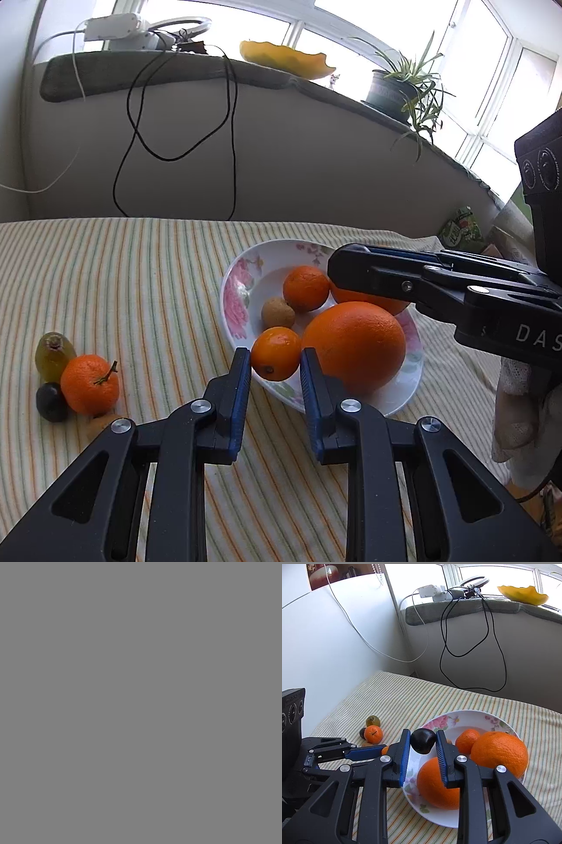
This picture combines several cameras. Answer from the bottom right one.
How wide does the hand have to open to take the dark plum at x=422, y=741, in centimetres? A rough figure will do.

It measures about 2 cm.

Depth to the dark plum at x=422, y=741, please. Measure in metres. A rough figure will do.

The dark plum at x=422, y=741 sits about 0.11 m away.

